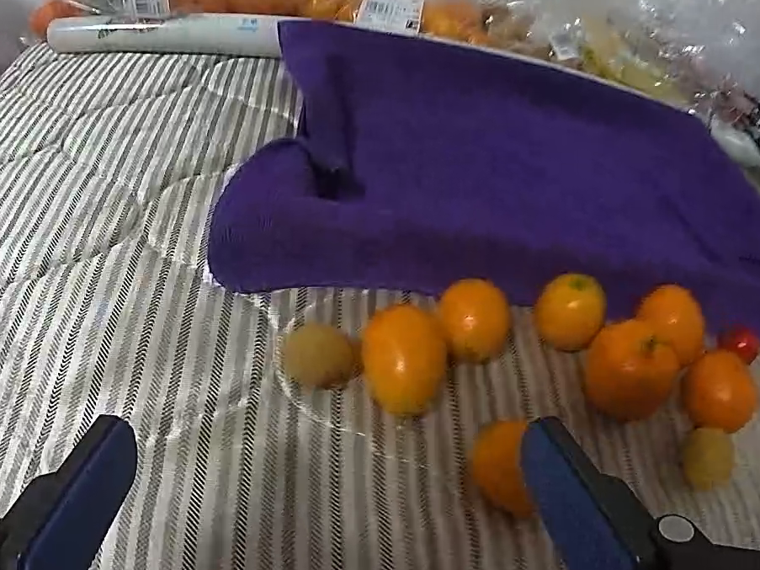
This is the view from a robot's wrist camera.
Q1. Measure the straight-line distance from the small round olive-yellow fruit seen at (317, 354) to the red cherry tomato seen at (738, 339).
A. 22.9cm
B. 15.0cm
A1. A. 22.9cm

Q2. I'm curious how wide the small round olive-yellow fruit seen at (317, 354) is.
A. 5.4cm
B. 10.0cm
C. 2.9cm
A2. C. 2.9cm

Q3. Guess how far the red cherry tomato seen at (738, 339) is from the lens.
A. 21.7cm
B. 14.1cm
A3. A. 21.7cm

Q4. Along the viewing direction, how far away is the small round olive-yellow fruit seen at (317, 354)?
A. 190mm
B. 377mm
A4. A. 190mm

